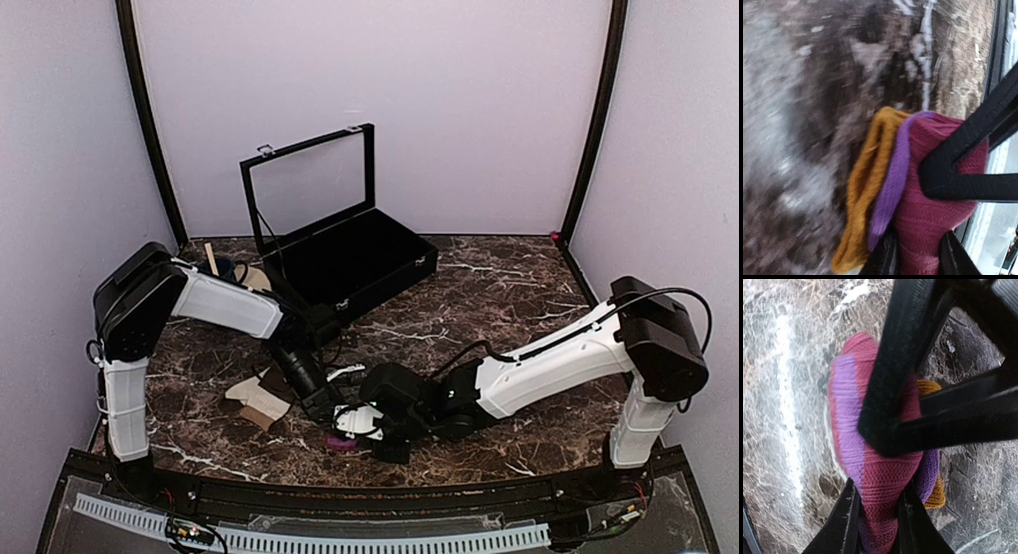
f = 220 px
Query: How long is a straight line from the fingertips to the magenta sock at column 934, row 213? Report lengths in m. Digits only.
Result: 0.019
